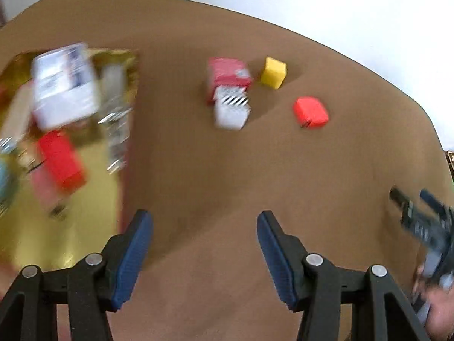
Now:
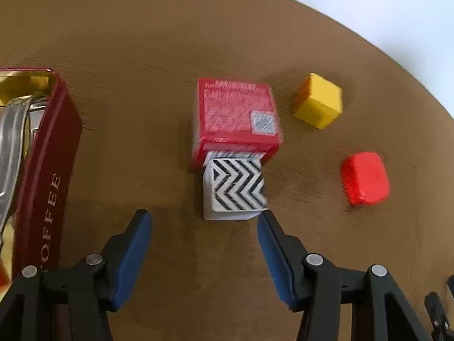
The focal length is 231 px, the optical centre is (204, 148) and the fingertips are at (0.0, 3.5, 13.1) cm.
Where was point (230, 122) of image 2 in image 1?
[226, 73]
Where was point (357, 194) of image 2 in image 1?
[304, 119]
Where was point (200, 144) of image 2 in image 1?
[213, 84]
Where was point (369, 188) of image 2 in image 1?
[312, 117]
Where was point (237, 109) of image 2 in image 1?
[229, 68]
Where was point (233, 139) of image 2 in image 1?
[229, 80]
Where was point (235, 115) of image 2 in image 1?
[229, 71]
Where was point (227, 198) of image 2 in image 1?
[227, 109]
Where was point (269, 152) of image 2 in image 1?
[248, 86]
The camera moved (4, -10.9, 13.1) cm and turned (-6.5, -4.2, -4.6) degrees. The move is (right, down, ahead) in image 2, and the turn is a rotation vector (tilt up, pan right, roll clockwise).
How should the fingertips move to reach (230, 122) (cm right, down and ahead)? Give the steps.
Match in image 1: (226, 73)
Lens distortion: small
Without the rotation = (226, 73) rotated by (6.5, 4.2, 4.6) degrees = (252, 45)
Disparity in y = 45 - 122 = -77 px
Pixels from centre = 45 - 148 = -103 px
Depth = (focal length * move down - pixels from centre * move ahead) / disparity = (231 * (-10.9) - (-103) * 13.1) / (-77) = (-2517.9 - (-1349.3)) / (-77) = -1168.6 / (-77) = 15.2 cm
Right of the camera = (x - centre x) * depth / focal length = (230 - 204) * 15.2 / 231 = 1.7 cm
Down from the camera = (y - centre y) * depth / focal length = (122 - 148) * 15.2 / 231 = -1.7 cm
From the fingertips = (right, down, depth) - fingertips = (1.7, -1.7, 15.2) - (0.0, 3.5, 13.1) = (1.7, -5.2, 2.1) cm
If I closed now, would that point be between the fingertips? no
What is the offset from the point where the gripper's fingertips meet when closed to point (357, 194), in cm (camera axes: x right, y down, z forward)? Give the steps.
Match in image 1: (304, 119)
Lens distortion: too large to triangulate
Estimated depth ≈ 17.9 cm
Right of the camera ≈ 14.4 cm
Down from the camera ≈ 4.3 cm
From the fingertips = (right, down, depth) - fingertips = (14.4, 4.3, 17.9) - (0.0, 3.5, 13.1) = (14.4, 0.8, 4.8) cm
If I closed now, would that point be between the fingertips? no
